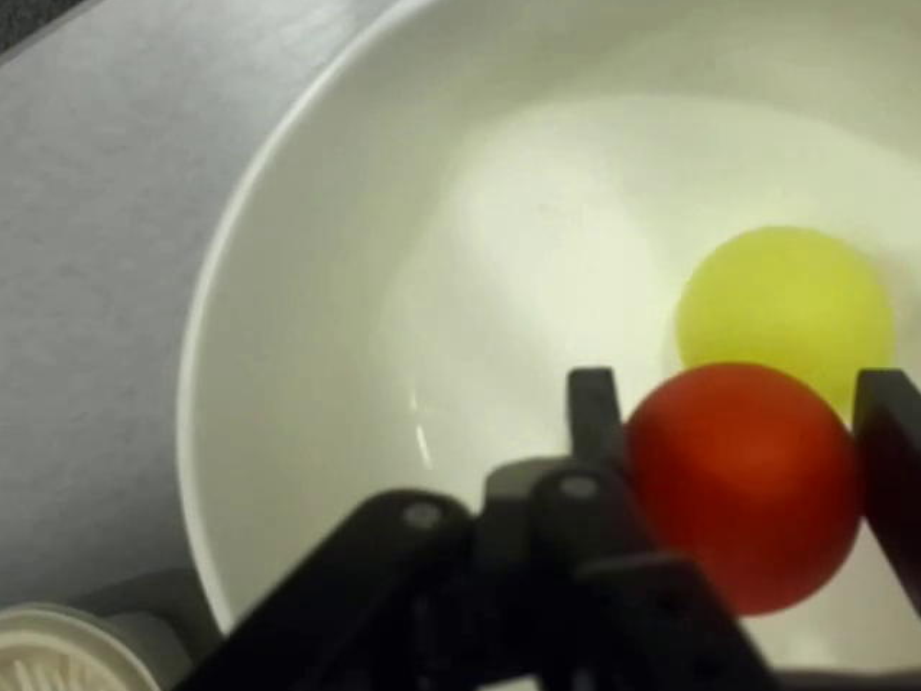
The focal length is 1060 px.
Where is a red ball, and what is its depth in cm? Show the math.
Position in the image: (739, 443)
Edges: (659, 387), (839, 567)
Apparent span = √((839 − 659)² + (567 − 387)²) = 255 px
Physical span ≈ 3.7 cm
Distance from the camera = focal length × physical span / apparent span = 1060 × 3.7 / 255 = 15.4 cm
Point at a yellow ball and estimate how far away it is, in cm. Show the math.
Position in the image: (784, 305)
Edges: (689, 279), (892, 343)
Apparent span = √((892 − 689)² + (343 − 279)²) = 213 px
Physical span ≈ 3.9 cm
Distance from the camera = focal length × physical span / apparent span = 1060 × 3.9 / 213 = 19.4 cm
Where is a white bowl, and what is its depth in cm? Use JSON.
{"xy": [726, 59], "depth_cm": 19.4}
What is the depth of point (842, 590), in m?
0.23
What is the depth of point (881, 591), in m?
0.23
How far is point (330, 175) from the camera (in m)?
0.19
